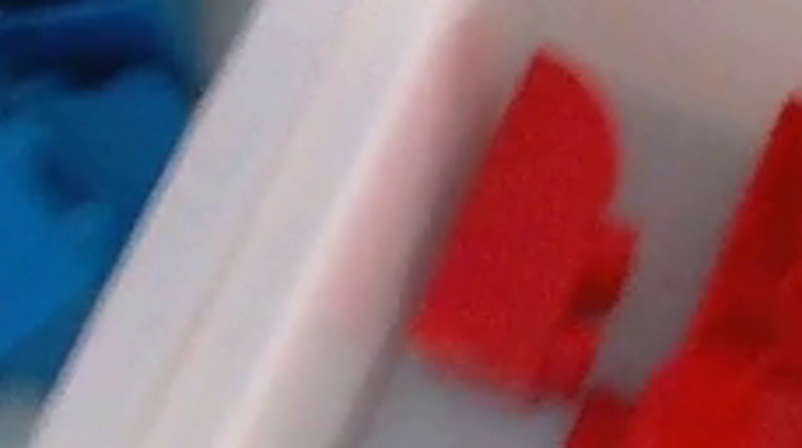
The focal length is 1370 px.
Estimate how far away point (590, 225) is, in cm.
19.5
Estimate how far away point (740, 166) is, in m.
0.22
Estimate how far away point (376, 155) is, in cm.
15.5
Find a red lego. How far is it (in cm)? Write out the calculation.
Position in the image: (534, 274)
Opposite edges: (486, 384), (601, 98)
Size in the image = √((601 - 486)² + (384 - 98)²) = 308 px
Actual size ≈ 4.5 cm
Distance from the camera = focal length · actual size / size in the image = 1370 · 4.5 / 308 = 20.0 cm
